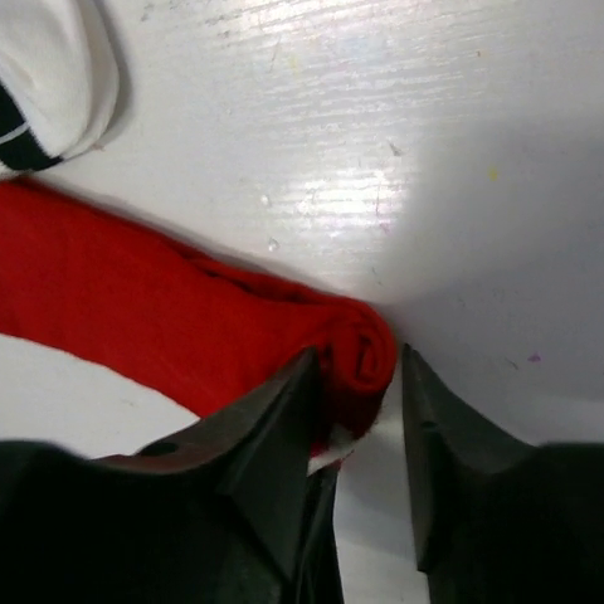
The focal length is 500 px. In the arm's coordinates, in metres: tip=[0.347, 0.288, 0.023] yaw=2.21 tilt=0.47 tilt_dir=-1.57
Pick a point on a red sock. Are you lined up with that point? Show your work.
Red sock: at (71, 277)
Going straight down, the gripper lands at: (358, 360)
Gap right in the picture ≈ -0.112 m
Gap up in the picture ≈ 0.005 m
Picture right, in the arm's axes = (cos(yaw), sin(yaw)) = (cos(2.21), sin(2.21)) = (-0.597, 0.803)
Picture up, in the arm's axes = (-sin(yaw), cos(yaw)) = (-0.803, -0.597)
Move = gap right * picture right + gap up * picture up = -0.112 * (-0.597, 0.803) + 0.005 * (-0.803, -0.597) = (0.063, -0.093) m
Goal = tip + move = (0.347, 0.288) + (0.063, -0.093) = (0.410, 0.195) m
Distance to move = sqrt(0.063^2 + (-0.093)^2) = 0.112 m
Lined up (within 0.02 m)? 0.112 >= 0.02, so no
